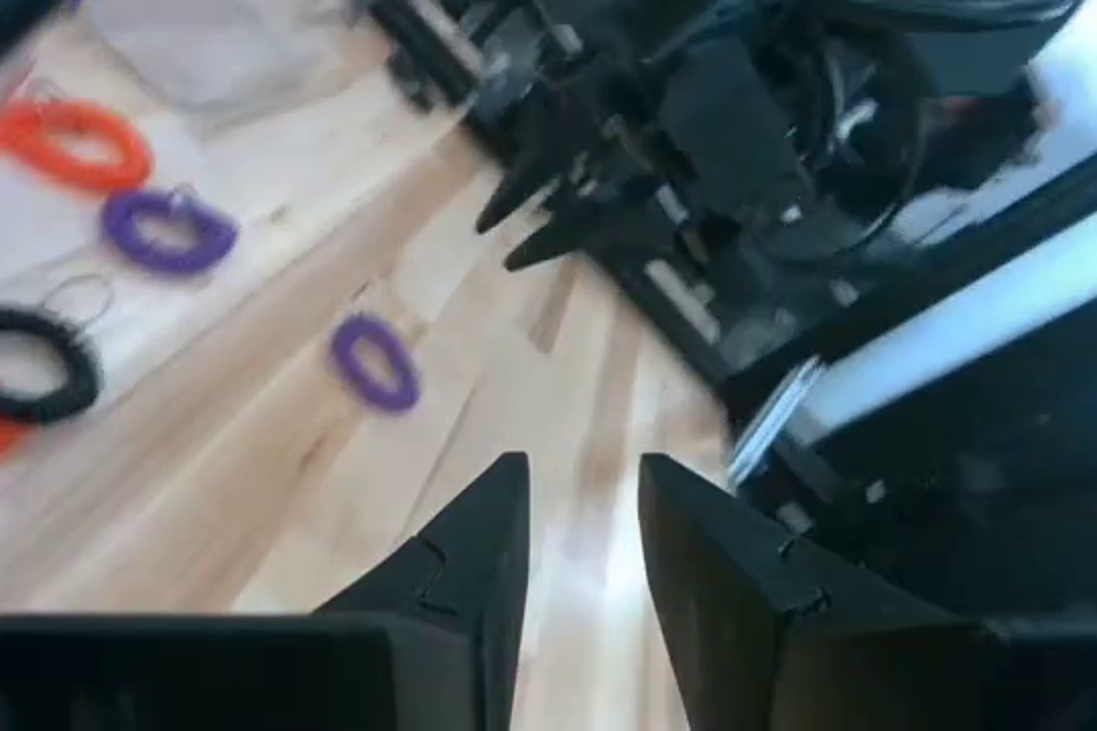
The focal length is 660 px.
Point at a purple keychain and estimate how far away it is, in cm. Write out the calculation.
Pixel: (133, 204)
Opposite edges: (106, 232), (236, 232)
Span in pixels = 236 − 106 = 130 px
Physical span ≈ 5.6 cm
Depth = focal length × physical span / span in pixels = 660 × 5.6 / 130 = 28.4 cm
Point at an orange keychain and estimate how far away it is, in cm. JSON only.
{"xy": [29, 120], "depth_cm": 26.5}
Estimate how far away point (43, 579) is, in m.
0.190
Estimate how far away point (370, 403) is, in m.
0.330
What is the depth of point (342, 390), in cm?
32.0
